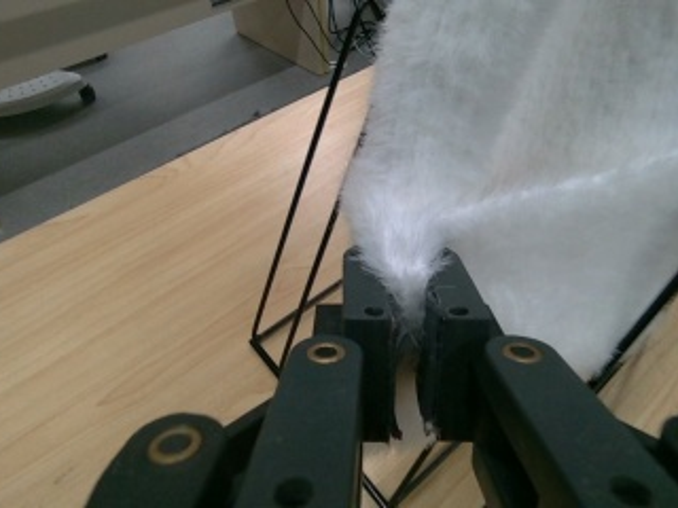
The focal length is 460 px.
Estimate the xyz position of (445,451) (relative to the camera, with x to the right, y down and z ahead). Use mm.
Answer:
(57, 105, 241)

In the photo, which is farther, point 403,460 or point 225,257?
point 225,257

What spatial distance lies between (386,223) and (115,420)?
0.239 metres

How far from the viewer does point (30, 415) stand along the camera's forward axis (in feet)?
0.879

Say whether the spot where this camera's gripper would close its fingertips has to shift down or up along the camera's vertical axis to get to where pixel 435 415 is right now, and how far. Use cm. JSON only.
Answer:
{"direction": "down", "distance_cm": 2.0}

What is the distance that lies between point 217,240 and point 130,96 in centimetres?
155.3

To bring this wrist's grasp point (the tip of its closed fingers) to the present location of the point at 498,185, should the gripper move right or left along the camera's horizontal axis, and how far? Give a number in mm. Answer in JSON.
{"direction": "right", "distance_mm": 24}

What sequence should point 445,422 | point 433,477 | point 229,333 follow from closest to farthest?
1. point 445,422
2. point 433,477
3. point 229,333

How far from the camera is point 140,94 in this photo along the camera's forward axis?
1.662 meters

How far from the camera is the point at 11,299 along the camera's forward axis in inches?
12.85

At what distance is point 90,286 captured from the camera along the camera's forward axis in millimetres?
330

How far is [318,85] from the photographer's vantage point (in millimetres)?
1651

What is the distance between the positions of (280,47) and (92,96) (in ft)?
2.324

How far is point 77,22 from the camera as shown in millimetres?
1113

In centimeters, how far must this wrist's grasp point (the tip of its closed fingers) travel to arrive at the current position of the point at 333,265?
22.0

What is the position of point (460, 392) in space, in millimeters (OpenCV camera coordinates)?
(20, 23, 76)

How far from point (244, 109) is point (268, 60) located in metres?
0.342

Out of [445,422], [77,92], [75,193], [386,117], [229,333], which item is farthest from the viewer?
[77,92]

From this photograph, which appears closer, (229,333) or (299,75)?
(229,333)

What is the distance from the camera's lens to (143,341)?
29.7 centimetres

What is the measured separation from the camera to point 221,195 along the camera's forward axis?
0.388m

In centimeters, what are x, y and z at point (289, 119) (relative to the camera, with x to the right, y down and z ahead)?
(-4.9, -13.4, 45.8)

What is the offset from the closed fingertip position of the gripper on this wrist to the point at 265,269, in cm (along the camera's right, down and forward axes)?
(-6.5, 0.4, 21.8)

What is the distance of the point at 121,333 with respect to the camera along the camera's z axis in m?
0.302

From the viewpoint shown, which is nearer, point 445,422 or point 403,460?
point 445,422

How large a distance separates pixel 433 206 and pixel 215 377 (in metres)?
0.219

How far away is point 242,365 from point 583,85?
239 mm
